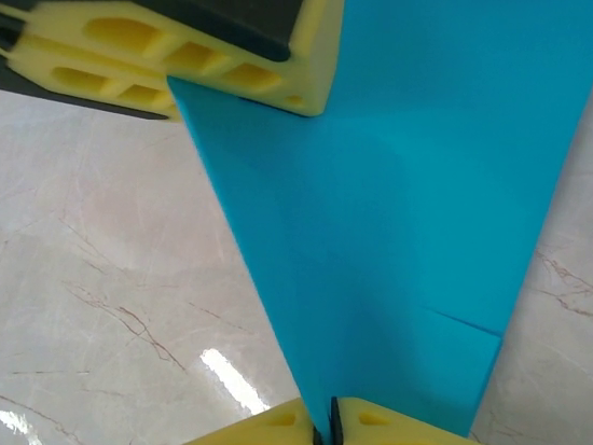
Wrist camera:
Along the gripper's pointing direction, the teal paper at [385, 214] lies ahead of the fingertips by 3 centimeters.
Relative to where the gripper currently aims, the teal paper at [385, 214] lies 1 centimeter right and 4 centimeters up.
